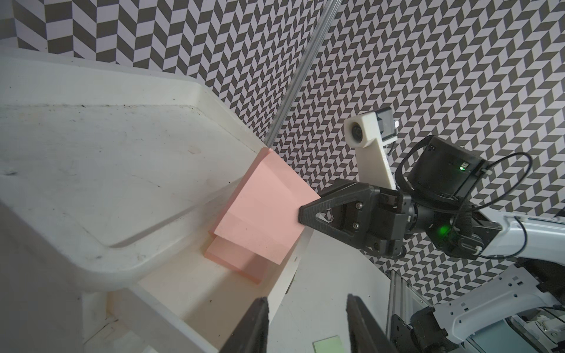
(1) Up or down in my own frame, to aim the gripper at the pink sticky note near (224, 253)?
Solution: Down
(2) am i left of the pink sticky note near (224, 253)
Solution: No
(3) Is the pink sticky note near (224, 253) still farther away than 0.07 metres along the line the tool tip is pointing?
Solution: Yes
